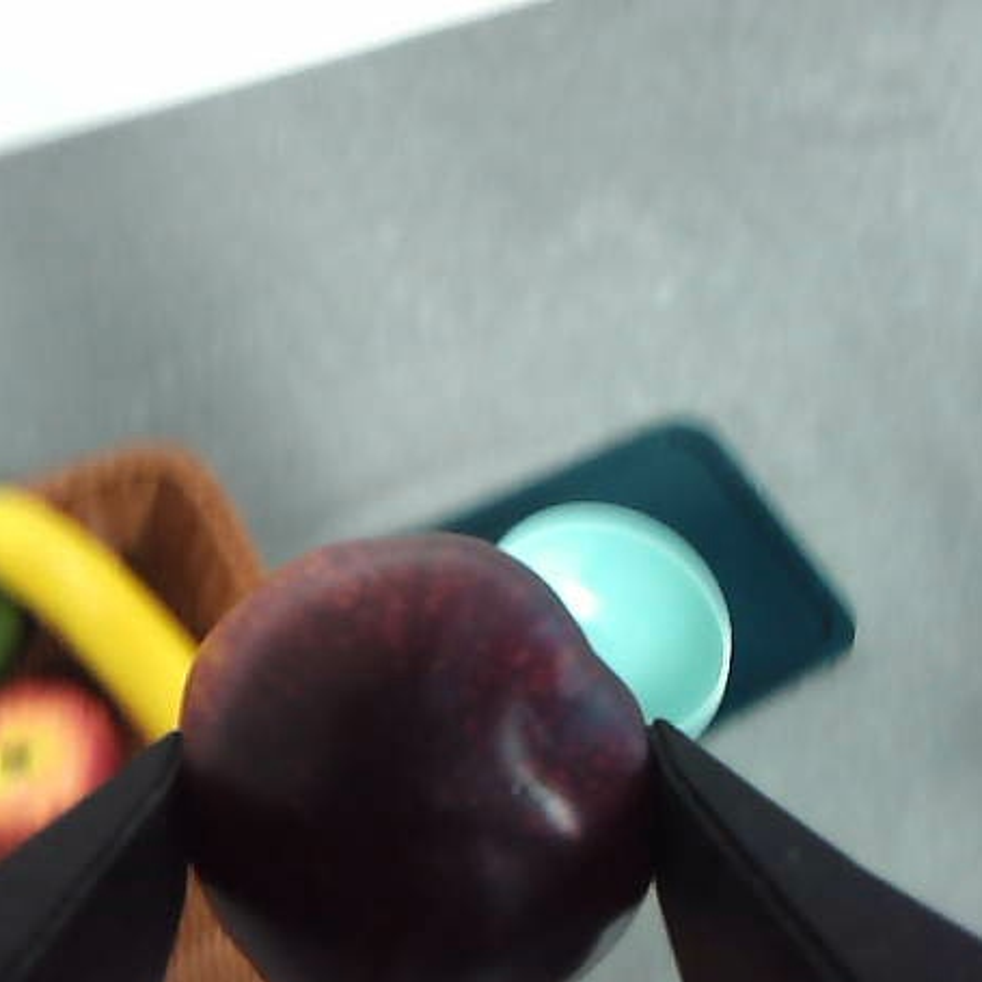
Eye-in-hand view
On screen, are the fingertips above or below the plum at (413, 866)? The fingertips appear above the plum at (413, 866) in the photo.
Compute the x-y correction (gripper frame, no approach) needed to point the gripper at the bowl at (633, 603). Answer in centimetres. It's 10.5 centimetres to the right and 14.3 centimetres down in the gripper's frame.
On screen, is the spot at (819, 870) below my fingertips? Yes.
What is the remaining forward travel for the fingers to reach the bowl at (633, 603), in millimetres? 345 millimetres.
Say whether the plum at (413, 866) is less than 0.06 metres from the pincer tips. Yes
